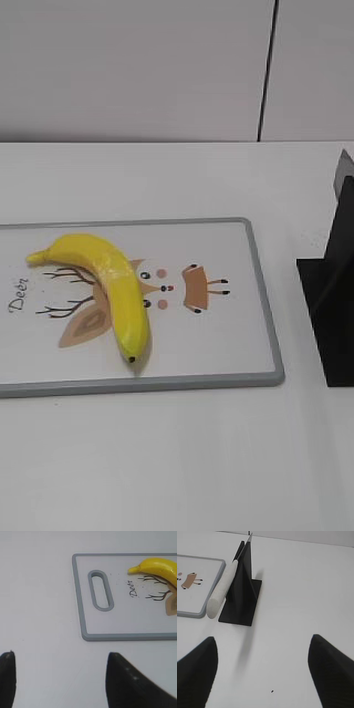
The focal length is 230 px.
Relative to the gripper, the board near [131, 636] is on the right.
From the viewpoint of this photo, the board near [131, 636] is 0.40 m away.
